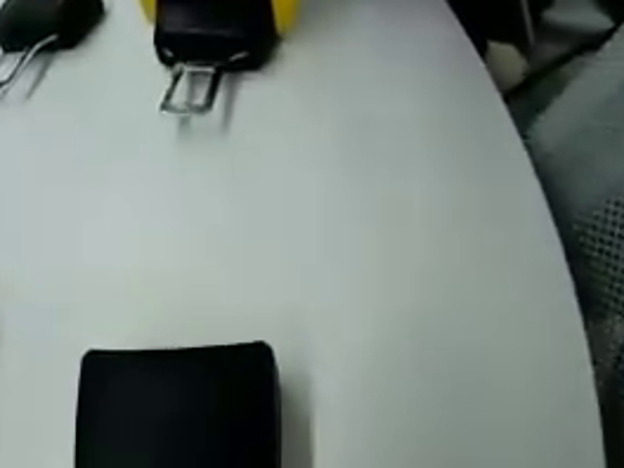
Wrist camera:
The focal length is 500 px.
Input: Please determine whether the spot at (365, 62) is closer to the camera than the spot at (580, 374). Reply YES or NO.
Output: NO
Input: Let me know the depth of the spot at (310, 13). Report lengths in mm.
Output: 240 millimeters
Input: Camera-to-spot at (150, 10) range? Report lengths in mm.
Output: 214 millimeters
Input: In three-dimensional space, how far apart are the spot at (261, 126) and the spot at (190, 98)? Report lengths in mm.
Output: 34 millimeters
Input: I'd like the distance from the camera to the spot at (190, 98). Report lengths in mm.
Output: 201 millimeters
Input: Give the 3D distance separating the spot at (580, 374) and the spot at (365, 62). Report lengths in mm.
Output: 153 millimeters
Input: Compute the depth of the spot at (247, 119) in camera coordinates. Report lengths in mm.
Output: 195 millimeters
